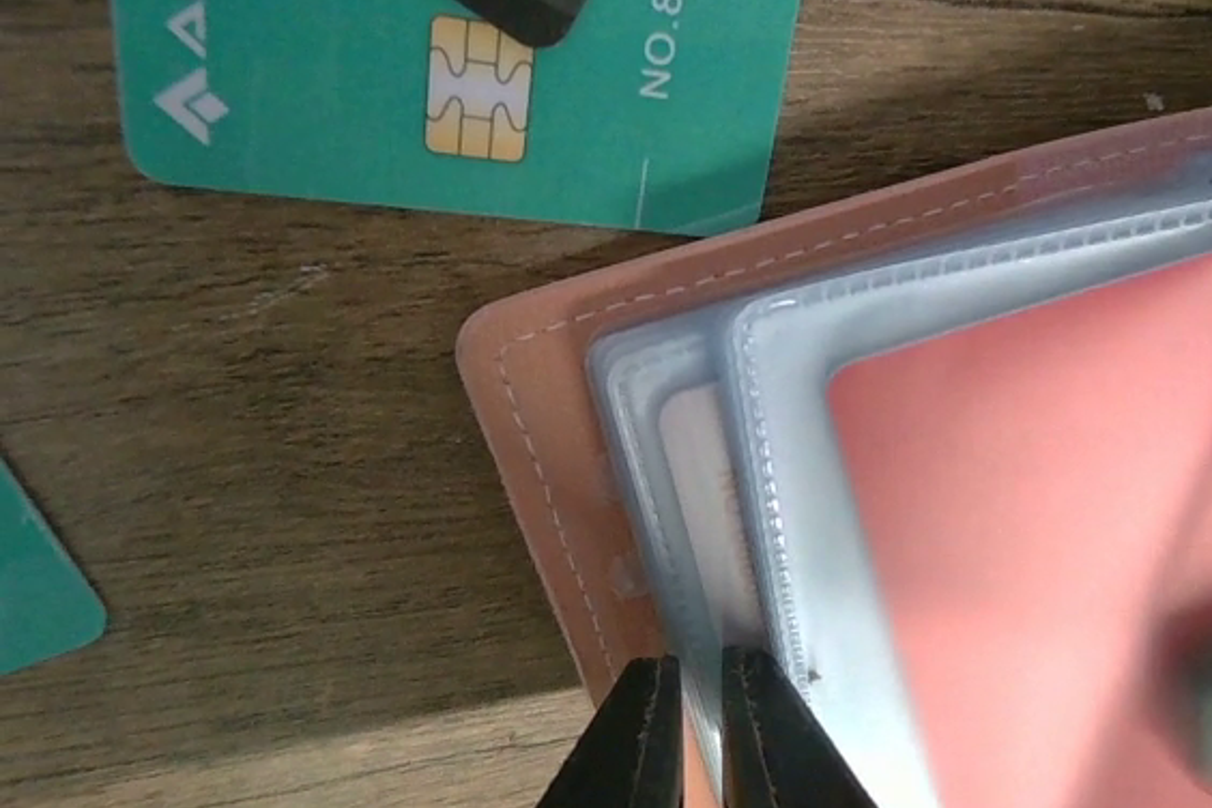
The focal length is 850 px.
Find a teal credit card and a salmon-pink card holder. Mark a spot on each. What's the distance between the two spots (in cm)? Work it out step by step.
Teal credit card: at (327, 35), depth ≈ 6.6 cm
Salmon-pink card holder: at (961, 439), depth ≈ 8.7 cm
Gap across the image ≈ 6.6 cm
Depth gap = 8.7 − 6.6 = 2.1 cm
Total distance = √(gap across the image² + depth gap²) = √(6.6² + 2.1²) = 6.9 cm
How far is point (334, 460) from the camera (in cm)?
8.1
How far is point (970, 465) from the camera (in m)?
0.09
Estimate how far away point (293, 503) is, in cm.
8.1
